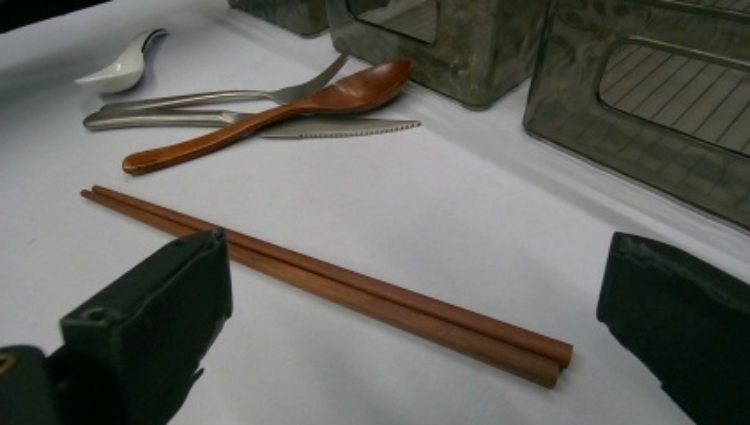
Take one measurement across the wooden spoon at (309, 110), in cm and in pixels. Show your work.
Actual span: about 17.6 cm
Opposite edges: (133, 175), (409, 74)
Span in the image = sqrt((409 - 133)^2 + (175 - 74)^2) = 294 px
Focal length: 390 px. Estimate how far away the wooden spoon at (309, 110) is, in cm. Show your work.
Depth = focal length * actual span / span in the image = 390 * 17.6 / 294 = 23.3 cm
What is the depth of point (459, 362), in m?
0.133
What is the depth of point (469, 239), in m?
0.167
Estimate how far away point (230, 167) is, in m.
0.221
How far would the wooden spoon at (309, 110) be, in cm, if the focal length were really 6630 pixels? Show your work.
Depth = focal length * actual span / span in the image = 6630 * 17.6 / 294 = 396.9 cm
